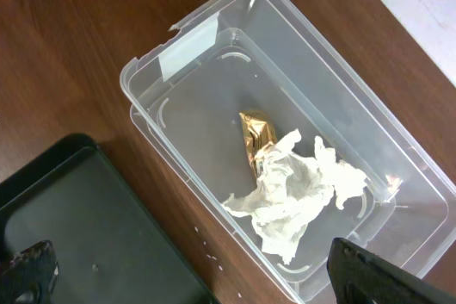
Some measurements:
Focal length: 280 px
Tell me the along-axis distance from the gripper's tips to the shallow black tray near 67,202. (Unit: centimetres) 20.5
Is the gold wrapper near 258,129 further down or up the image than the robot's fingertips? Up
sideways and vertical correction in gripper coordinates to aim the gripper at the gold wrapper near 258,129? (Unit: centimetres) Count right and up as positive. (7.5, -4.6)
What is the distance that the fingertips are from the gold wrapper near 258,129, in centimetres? 25.6
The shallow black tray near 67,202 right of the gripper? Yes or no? No
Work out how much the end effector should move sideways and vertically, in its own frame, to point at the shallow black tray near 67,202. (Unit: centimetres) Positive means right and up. (-15.4, -12.7)
